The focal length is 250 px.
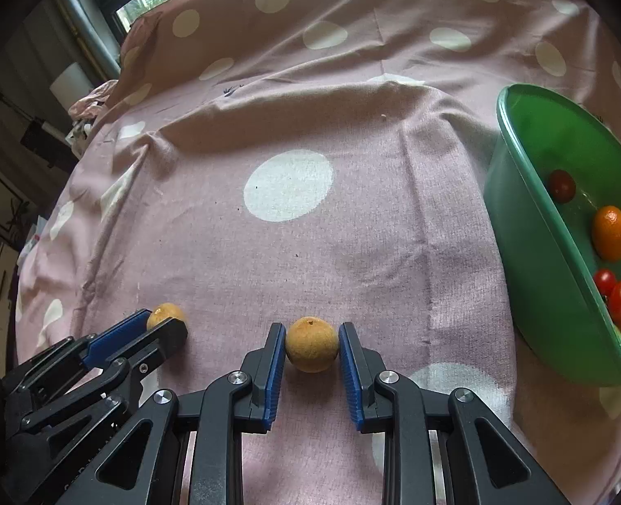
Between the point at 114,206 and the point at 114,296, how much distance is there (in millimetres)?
80

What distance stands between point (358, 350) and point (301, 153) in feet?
0.514

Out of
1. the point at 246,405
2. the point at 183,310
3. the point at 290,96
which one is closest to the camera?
the point at 246,405

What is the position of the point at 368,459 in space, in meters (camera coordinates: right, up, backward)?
(0.027, -0.096, -0.086)

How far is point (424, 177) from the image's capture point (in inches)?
5.33

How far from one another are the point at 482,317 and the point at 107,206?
1.018 ft

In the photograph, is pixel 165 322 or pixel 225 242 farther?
pixel 225 242

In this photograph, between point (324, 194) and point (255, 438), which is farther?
point (324, 194)

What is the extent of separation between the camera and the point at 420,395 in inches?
2.55

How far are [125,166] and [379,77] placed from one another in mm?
307

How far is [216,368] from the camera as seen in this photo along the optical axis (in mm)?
128

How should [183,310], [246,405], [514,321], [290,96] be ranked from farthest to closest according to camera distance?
[290,96] → [183,310] → [514,321] → [246,405]

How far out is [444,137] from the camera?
13.7 cm

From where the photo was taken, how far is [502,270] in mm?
91

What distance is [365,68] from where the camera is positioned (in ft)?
0.819

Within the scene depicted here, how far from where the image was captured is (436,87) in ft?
0.669

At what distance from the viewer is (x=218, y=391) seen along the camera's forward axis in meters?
0.068

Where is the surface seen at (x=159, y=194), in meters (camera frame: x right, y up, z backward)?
(-0.145, 0.058, -0.209)

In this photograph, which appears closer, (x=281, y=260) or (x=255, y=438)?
(x=255, y=438)

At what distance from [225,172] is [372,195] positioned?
12.6cm

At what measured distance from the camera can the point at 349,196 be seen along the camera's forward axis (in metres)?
0.161

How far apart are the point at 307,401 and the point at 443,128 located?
18.4cm

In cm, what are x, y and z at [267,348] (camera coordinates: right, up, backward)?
(-1.7, -3.8, -9.6)
